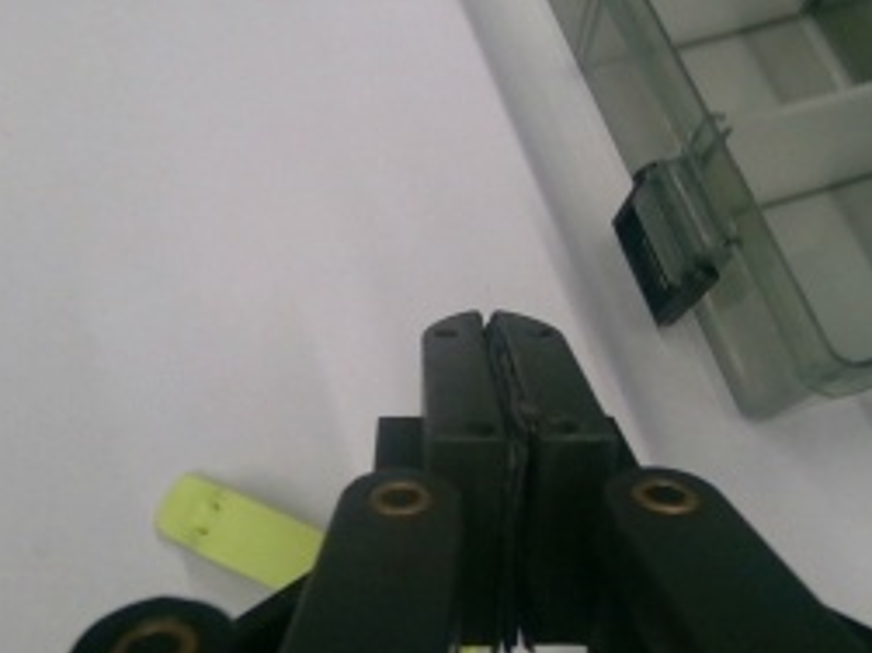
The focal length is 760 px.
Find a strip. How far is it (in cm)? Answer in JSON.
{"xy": [231, 529], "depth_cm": 14.5}
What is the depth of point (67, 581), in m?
0.149
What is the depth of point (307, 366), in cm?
16.4
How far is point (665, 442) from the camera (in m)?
0.158
